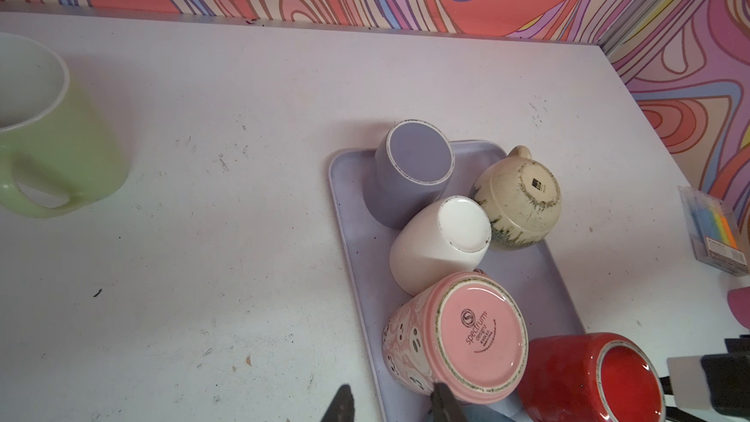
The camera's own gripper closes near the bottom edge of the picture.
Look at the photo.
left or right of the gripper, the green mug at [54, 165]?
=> left
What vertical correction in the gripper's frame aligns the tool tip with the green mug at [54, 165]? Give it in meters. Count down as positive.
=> -0.037
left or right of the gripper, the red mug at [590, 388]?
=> right
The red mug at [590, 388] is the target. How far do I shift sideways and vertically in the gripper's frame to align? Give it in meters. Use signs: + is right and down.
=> [0.158, 0.114]
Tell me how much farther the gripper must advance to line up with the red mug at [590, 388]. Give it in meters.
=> 0.091
